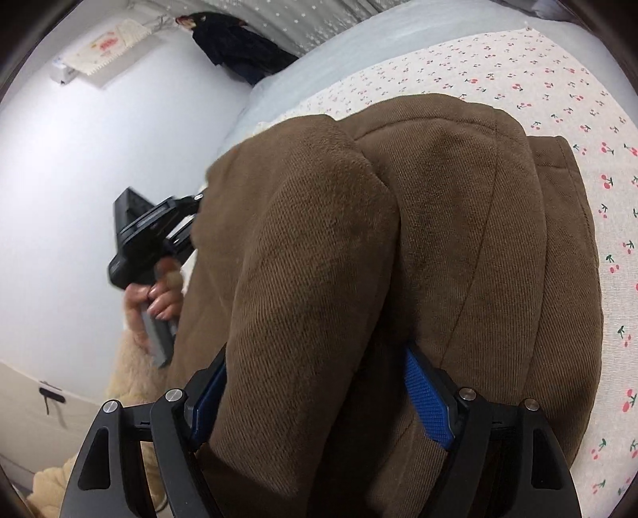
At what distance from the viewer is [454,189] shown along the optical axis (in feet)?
0.330

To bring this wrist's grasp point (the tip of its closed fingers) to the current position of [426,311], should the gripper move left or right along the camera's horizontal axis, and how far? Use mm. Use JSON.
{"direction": "right", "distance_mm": 47}

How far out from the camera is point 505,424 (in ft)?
0.162

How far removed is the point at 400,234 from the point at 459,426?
82mm

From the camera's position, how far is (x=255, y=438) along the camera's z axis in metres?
0.065

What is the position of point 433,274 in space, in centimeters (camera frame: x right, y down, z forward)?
(5.1, 0.0, 10.5)

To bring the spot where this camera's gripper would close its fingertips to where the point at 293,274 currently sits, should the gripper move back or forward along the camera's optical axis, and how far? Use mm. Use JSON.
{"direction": "back", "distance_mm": 47}

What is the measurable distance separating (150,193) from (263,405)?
169.2cm

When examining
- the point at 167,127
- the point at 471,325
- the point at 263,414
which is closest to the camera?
the point at 263,414

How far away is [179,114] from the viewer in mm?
1308

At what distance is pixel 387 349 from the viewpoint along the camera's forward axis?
10.8 centimetres

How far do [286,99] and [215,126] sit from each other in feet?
4.211

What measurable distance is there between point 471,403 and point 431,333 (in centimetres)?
4.5

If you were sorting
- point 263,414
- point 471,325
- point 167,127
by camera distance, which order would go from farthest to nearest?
point 167,127
point 471,325
point 263,414

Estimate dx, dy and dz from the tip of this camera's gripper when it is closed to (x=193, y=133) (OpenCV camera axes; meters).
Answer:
(-0.964, -1.099, 1.286)

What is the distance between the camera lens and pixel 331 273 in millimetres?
83

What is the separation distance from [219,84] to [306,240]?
234.6cm

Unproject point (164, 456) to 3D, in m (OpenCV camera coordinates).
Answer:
(-0.039, 0.045, 0.038)

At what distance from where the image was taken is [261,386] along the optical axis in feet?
0.235

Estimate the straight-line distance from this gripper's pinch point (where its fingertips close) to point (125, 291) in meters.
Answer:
0.217

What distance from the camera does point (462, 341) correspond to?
9.3 centimetres

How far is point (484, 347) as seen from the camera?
0.280 feet

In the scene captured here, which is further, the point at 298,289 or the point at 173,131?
the point at 173,131

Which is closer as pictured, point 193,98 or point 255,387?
point 255,387

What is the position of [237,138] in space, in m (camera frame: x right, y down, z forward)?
(-0.371, -0.605, 0.910)

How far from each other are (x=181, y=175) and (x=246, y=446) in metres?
1.788
